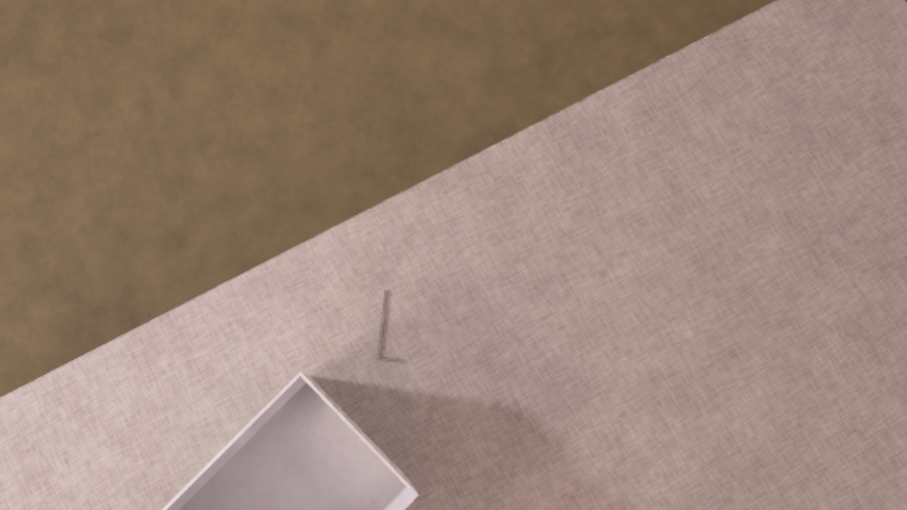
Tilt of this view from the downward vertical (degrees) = 10°
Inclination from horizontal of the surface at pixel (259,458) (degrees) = 0°
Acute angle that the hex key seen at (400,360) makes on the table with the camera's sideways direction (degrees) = 84°
